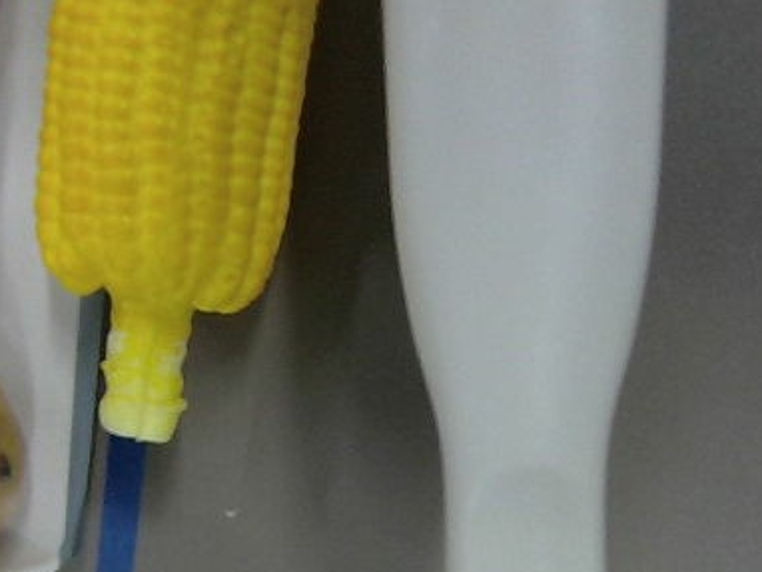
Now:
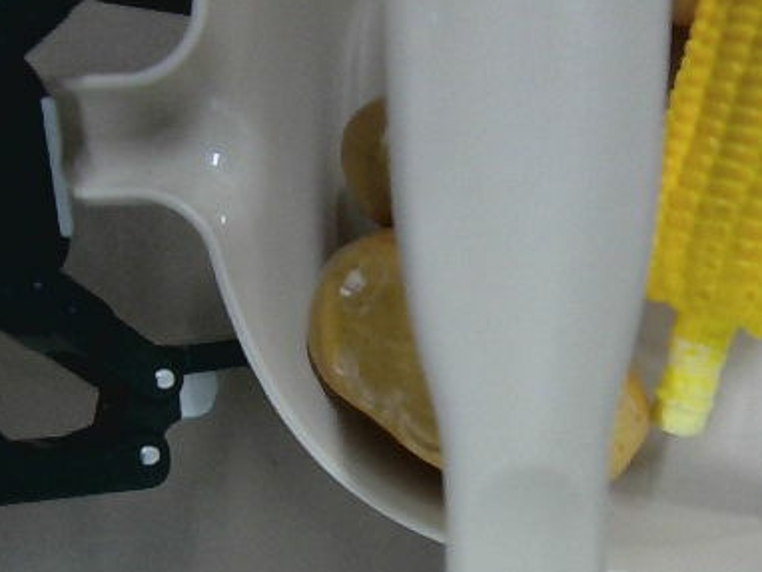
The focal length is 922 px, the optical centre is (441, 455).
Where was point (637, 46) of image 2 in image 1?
moved
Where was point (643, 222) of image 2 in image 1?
moved
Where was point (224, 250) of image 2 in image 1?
out of view
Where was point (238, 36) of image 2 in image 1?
out of view
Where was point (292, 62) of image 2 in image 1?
out of view
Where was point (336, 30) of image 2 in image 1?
out of view
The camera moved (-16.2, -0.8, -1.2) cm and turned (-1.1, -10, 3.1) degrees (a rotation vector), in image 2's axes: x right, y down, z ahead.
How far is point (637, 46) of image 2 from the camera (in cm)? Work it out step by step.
In image 1: it moved, so can't triangulate
Depth ~ 11.0 cm
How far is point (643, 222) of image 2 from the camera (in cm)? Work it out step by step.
In image 1: it moved, so can't triangulate
Depth ~ 11.4 cm
